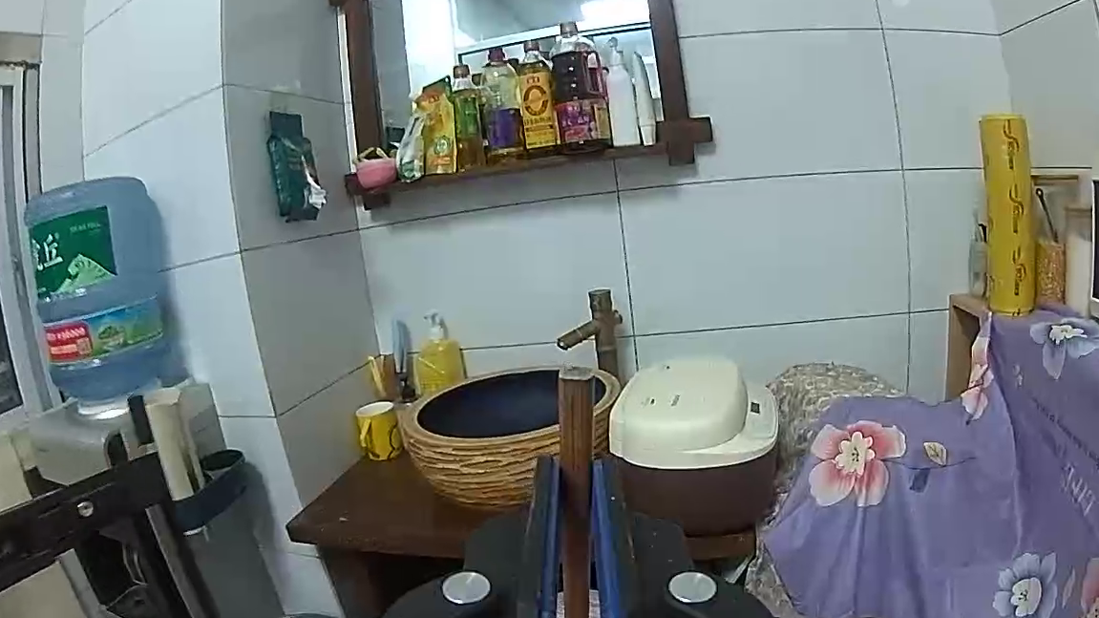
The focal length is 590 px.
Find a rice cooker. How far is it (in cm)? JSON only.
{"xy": [692, 434], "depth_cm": 72.1}
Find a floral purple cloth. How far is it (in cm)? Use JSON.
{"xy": [1052, 564], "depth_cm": 58.6}
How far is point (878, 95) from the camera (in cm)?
100.2
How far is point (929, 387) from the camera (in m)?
1.114
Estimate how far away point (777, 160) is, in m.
1.074
